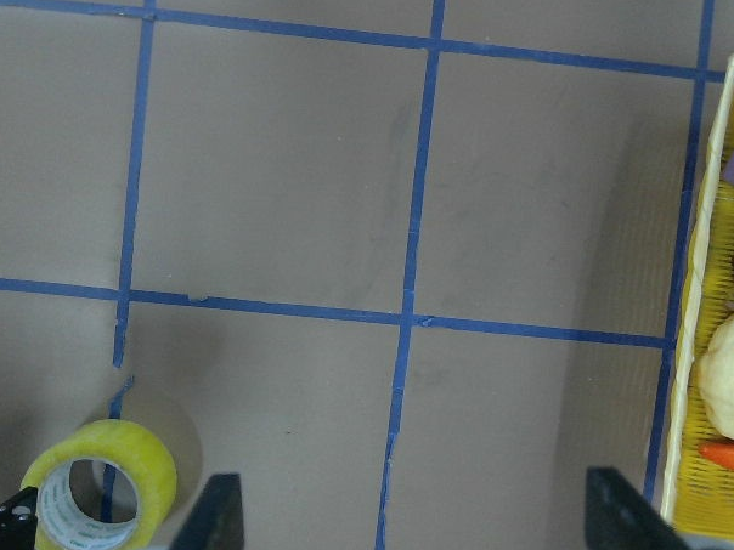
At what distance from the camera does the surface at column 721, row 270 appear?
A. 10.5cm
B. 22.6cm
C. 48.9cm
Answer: C. 48.9cm
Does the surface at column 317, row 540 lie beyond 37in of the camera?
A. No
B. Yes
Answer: A. No
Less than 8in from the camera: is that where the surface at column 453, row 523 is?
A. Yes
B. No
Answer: B. No
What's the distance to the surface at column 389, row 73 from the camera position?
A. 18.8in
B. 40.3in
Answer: A. 18.8in
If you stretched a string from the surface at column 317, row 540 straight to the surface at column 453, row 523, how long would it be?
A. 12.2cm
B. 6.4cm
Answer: A. 12.2cm
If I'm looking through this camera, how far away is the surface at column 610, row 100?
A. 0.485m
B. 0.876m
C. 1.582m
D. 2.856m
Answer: A. 0.485m
